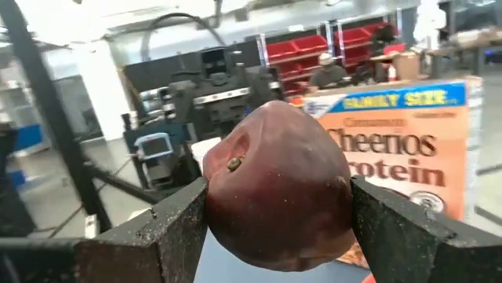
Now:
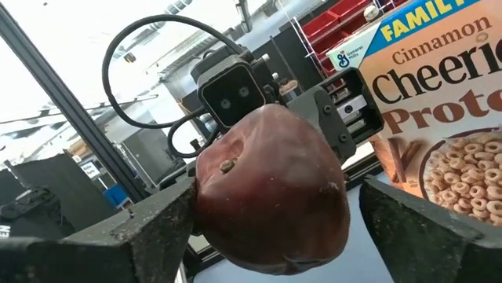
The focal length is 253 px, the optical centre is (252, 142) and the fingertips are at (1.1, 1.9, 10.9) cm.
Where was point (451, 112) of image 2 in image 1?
[366, 169]
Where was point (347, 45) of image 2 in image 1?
[317, 99]
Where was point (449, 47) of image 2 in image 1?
[379, 128]
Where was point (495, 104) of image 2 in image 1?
[392, 174]
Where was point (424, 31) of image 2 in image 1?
[368, 112]
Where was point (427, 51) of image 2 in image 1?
[365, 125]
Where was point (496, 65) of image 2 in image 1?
[399, 150]
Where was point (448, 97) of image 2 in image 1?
[368, 160]
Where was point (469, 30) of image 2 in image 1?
[392, 123]
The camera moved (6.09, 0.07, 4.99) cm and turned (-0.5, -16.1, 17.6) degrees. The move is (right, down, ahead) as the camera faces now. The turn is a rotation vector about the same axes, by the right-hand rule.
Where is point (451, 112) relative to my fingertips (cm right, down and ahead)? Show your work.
Match in image 1: (366, 169)
Lens distortion: small, but the point shifts too little to triangulate reliably
Estimated depth: about 26.3 cm
Right of the camera: about 21.0 cm
Down from the camera: about -3.2 cm
Offset = (right, down, depth) - fingertips = (21.0, -3.2, 26.3) - (1.1, 1.9, 10.9) = (19.9, -5.1, 15.4) cm
Between the fingers? no
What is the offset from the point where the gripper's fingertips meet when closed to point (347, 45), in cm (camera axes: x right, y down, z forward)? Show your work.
Match in image 1: (317, 99)
Lens distortion: small
Without the rotation = (317, 99) rotated by (0.5, 16.1, -17.6) degrees = (381, 60)
Shift in x = 381 - 347 = 34 px
Pixels from centre = 381 - 252 = 129 px
Depth = (focal length * move right - pixels from centre * move ahead) / shift = (253 * 6.09 - 129 * 4.99) / 34 = (1540.77 - 643.71) / 34 = 897.06 / 34 = 26.4 cm
Right of the camera = (x - centre x) * depth / focal length = (347 - 252) * 26.4 / 253 = 9.9 cm
Down from the camera = (y - centre y) * depth / focal length = (45 - 142) * 26.4 / 253 = -10.1 cm
Offset = (right, down, depth) - fingertips = (9.9, -10.1, 26.4) - (1.1, 1.9, 10.9) = (8.8, -12.0, 15.5) cm
Between the fingers? no
